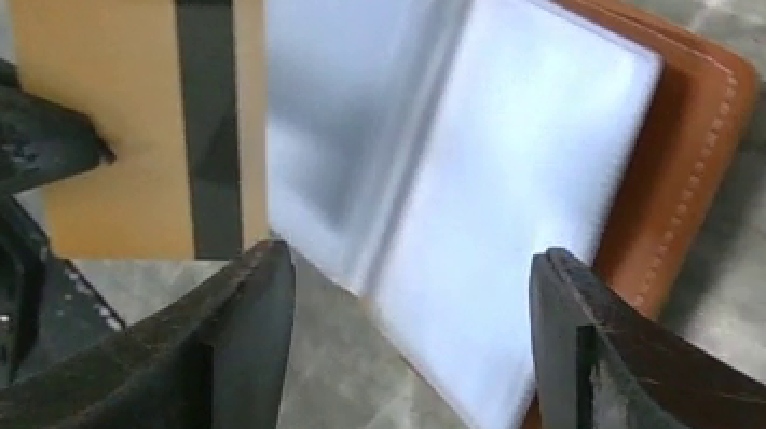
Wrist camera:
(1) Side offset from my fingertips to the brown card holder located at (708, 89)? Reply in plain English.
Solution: For the brown card holder located at (708, 89): 51 mm to the right.
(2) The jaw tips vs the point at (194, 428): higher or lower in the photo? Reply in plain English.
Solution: In the photo, the jaw tips appear higher than the point at (194, 428).
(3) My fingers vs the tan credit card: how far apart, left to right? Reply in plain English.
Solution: Probably 63 mm to the left.
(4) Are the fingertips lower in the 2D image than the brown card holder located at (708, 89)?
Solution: Yes.
